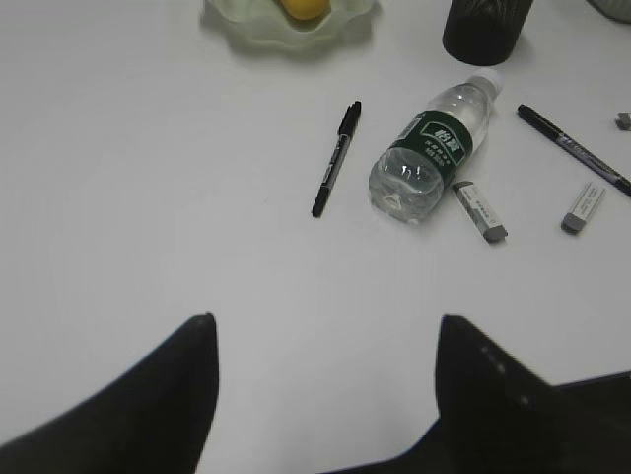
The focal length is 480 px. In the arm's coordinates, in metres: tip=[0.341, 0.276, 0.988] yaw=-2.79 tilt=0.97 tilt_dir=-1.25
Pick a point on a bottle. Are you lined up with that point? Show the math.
Bottle: at (430, 153)
Spot straight below the gripper: (306, 472)
Gap right in the image: about 0.092 m
Gap up in the image: about 0.216 m
Image right, in the arm's axes = (cos(yaw), sin(yaw)) = (cos(-2.79), sin(-2.79)) = (-0.939, -0.344)
Image up, in the arm's axes = (-sin(yaw), cos(yaw)) = (0.344, -0.939)
Move = gap right * image right + gap up * image up = 0.092 * (-0.939, -0.344) + 0.216 * (0.344, -0.939) = (-0.012, -0.234) m
Target = tip + move = (0.341, 0.276) + (-0.012, -0.234) = (0.329, 0.042) m
Length of the move = sqrt((-0.012)^2 + (-0.234)^2) = 0.234 m
Lined up (within 0.02 m)? 0.234 >= 0.02, so no
